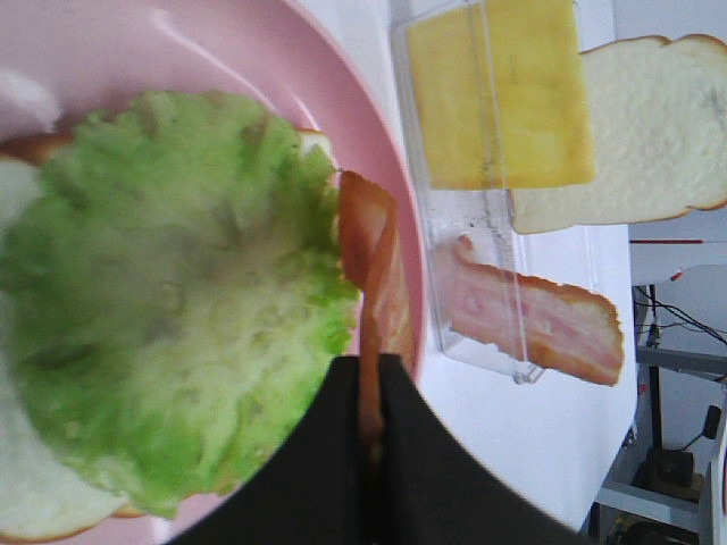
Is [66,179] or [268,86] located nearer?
[66,179]

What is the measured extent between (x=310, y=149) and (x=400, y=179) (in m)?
0.046

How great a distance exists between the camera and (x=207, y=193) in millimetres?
156

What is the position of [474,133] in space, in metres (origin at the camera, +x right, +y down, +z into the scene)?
(0.051, -0.052, 0.254)

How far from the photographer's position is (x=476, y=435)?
1.145 feet

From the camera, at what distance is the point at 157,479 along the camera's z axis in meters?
0.147

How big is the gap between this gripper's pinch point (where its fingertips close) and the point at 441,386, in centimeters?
20.5

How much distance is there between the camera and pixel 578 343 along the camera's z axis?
0.812ft

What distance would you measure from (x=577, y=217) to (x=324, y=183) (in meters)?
0.214

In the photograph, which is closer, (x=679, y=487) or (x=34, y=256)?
(x=34, y=256)

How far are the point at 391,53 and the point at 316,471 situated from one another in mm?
233

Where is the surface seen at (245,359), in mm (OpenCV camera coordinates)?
(-34, 33, 167)

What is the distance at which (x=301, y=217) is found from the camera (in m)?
0.180

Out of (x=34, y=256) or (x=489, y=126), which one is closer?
(x=34, y=256)

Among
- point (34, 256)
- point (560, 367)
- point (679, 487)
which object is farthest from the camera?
point (679, 487)

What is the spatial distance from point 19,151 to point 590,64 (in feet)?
0.947

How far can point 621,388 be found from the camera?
2.000 ft

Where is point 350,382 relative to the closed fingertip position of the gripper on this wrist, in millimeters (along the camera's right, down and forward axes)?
(-2, -7, -18)

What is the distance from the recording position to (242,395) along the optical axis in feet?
0.549

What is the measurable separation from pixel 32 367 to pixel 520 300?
204mm

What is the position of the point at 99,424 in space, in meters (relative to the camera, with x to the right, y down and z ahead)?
(-0.061, 0.041, 0.131)

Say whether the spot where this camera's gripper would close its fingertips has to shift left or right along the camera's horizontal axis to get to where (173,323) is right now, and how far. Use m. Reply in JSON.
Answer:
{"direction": "left", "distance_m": 0.048}

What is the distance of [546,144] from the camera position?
23.7 cm

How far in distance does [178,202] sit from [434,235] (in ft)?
0.554

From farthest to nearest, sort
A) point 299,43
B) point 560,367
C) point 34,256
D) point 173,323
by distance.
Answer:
point 560,367 > point 299,43 > point 173,323 > point 34,256

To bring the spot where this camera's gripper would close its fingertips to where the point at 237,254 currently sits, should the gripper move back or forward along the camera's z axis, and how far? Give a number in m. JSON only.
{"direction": "forward", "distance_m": 0.039}

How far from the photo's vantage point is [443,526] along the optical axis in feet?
0.202
